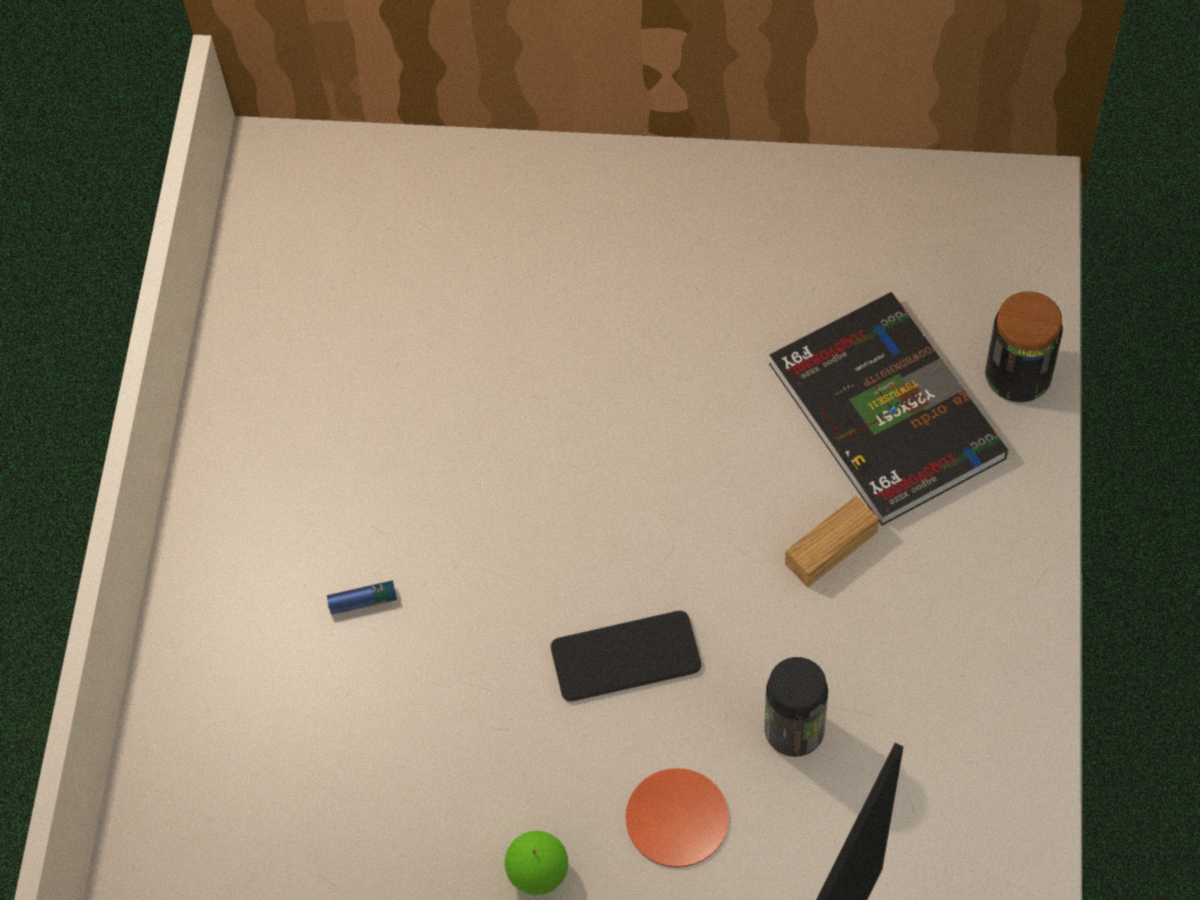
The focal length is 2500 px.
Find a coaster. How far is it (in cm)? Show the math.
Position in the image: (677, 817)
Endpoints: (626, 822), (727, 812)
Apparent span = sqrt((727 - 626)^2 + (822 - 812)^2) = 101 px
True span: about 10.0 cm
Depth = focal length * true span / apparent span = 2500 * 10.0 / 101 = 247.5 cm
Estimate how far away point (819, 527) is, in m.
2.564
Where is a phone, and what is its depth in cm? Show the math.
Position in the image: (625, 655)
Endpoints: (556, 671), (695, 640)
Apparent span = sqrt((695 - 556)^2 + (671 - 640)^2) = 142 px
True span: about 14.4 cm
Depth = focal length * true span / apparent span = 2500 * 14.4 / 142 = 253.5 cm
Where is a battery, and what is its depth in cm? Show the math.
Position in the image: (361, 597)
Endpoints: (327, 605), (394, 590)
Apparent span = sqrt((394 - 327)^2 + (605 - 590)^2) = 69 px
True span: about 7.1 cm
Depth = focal length * true span / apparent span = 2500 * 7.1 / 69 = 257.2 cm
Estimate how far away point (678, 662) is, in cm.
252.6
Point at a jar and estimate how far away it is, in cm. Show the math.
Position in the image: (1024, 346)
Endpoints: (991, 340), (1057, 353)
Apparent span = sqrt((1057 - 991)^2 + (353 - 340)^2) = 67 px
True span: about 6.8 cm
Depth = focal length * true span / apparent span = 2500 * 6.8 / 67 = 253.7 cm
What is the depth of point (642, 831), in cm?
244.7
